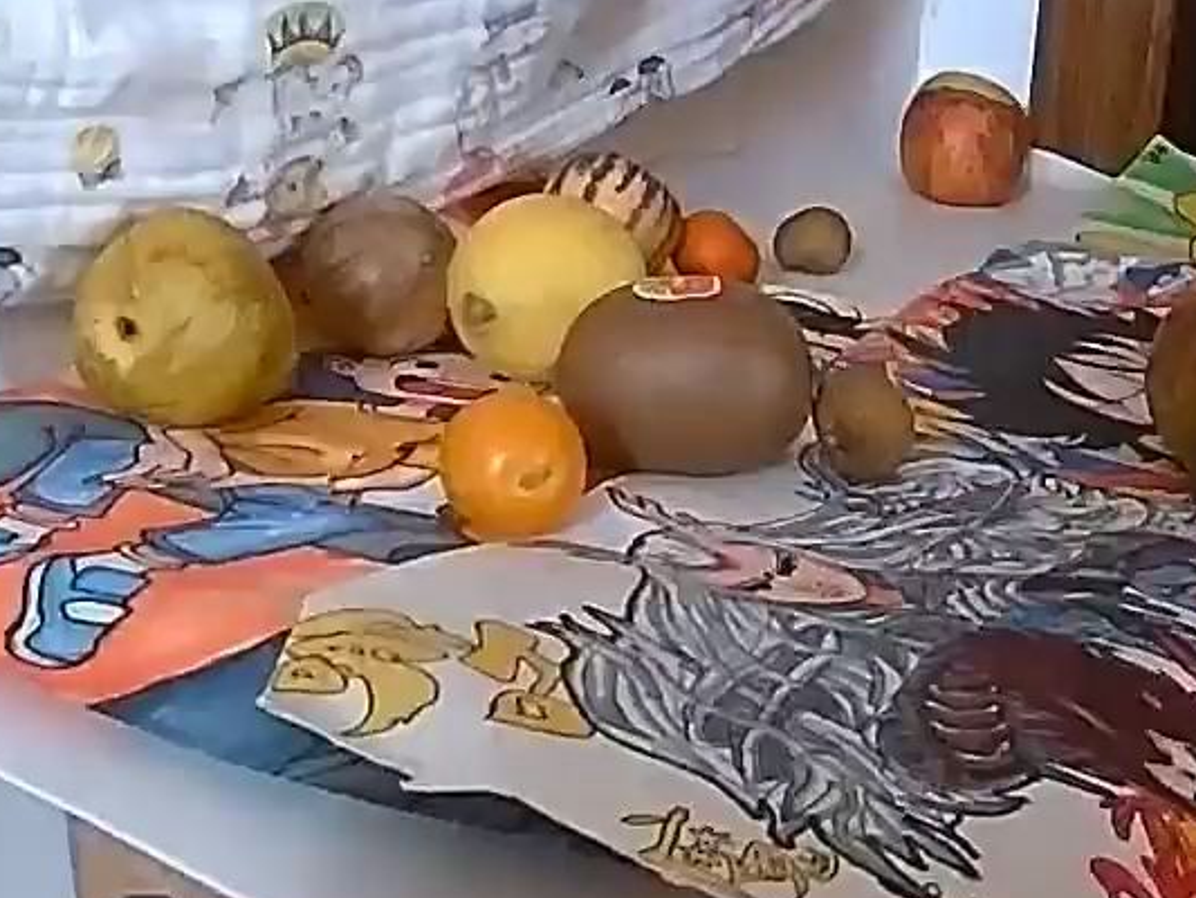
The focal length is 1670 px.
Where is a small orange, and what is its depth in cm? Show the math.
Position in the image: (512, 465)
Endpoints: (436, 462), (586, 462)
Size in the image = 586 − 436 = 150 px
Real size ≈ 3.2 cm
Distance = focal length × real size ÷ size in the image = 1670 × 3.2 ÷ 150 = 35.6 cm
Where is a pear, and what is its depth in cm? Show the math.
Position in the image: (185, 313)
Endpoints: (185, 207), (185, 427)
Size in the image = 427 − 207 = 220 px
Real size ≈ 5.4 cm
Distance = focal length × real size ÷ size in the image = 1670 × 5.4 ÷ 220 = 41.0 cm
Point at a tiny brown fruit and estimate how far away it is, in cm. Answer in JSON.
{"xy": [862, 418], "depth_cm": 41.1}
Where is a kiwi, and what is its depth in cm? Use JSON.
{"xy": [681, 378], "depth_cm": 39.0}
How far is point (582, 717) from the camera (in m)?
0.254
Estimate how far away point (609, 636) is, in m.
0.299
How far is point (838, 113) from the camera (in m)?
0.824
